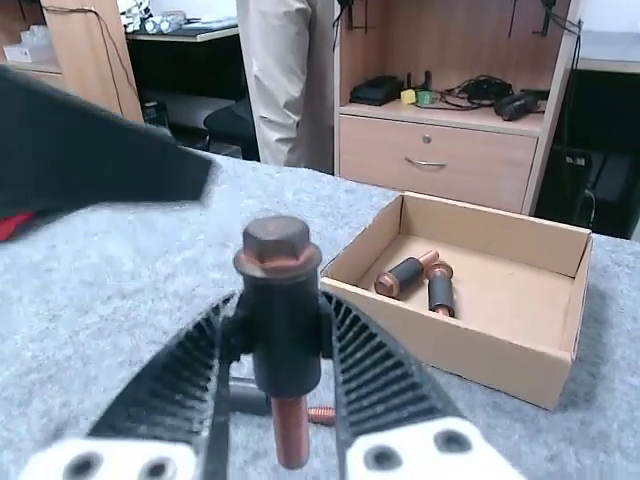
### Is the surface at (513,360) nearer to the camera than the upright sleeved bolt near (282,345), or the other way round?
upright sleeved bolt near (282,345)

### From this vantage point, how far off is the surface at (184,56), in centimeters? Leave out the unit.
176.3

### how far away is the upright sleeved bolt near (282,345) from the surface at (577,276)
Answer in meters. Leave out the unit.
0.286

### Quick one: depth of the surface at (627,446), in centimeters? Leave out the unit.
22.7

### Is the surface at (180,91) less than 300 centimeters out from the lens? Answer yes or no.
yes

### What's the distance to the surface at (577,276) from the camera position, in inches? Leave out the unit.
12.8

